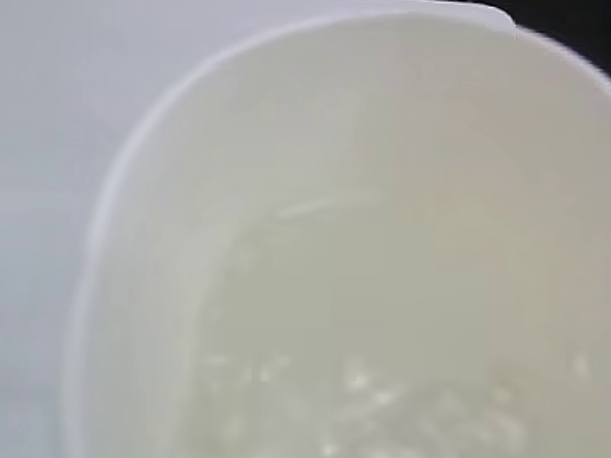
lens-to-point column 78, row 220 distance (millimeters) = 424
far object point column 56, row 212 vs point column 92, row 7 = point column 92, row 7
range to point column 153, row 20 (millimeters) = 588
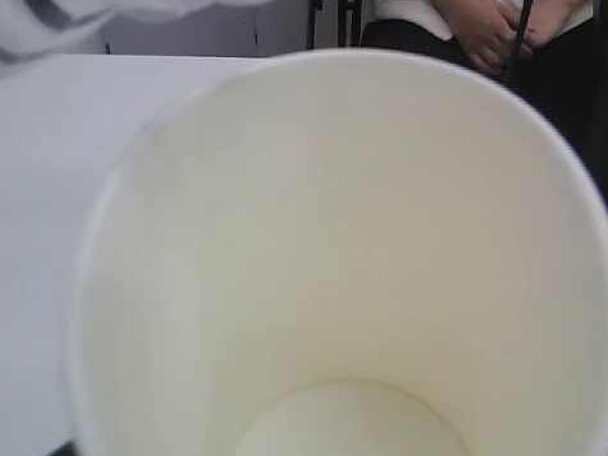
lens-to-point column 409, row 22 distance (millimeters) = 1046
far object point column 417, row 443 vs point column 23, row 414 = point column 23, row 414
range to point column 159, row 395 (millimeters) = 94
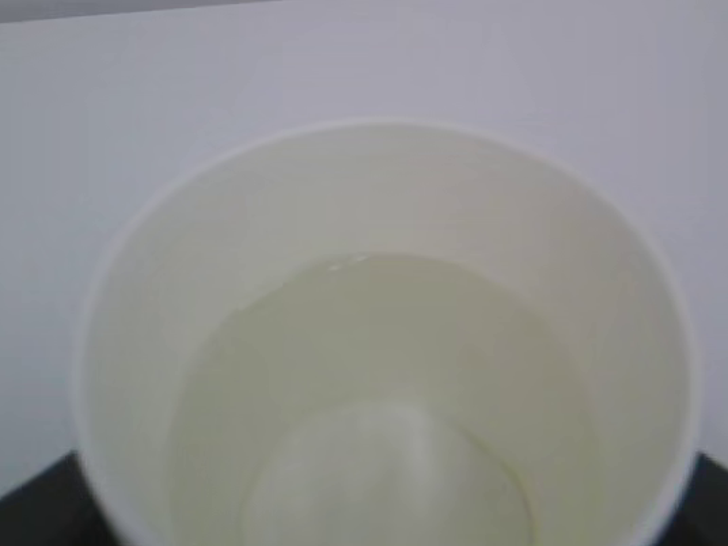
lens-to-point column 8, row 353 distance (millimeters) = 193
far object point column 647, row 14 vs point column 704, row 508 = point column 647, row 14
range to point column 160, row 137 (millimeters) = 269
